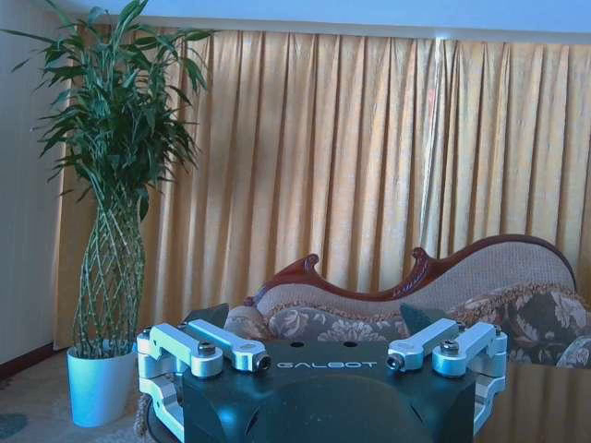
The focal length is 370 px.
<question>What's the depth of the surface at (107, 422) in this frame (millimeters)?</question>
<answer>It's about 1782 millimeters away.</answer>
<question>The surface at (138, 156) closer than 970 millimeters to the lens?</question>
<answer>Nope</answer>
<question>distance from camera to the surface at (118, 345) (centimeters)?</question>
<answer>Its depth is about 187.7 centimeters.</answer>
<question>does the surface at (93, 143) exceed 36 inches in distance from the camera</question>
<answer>Yep</answer>
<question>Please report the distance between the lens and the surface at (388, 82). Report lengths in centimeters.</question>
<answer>Somewhere near 244.2 centimeters.</answer>
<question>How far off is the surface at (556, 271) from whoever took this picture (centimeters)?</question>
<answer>It's roughly 180.1 centimeters from the lens.</answer>
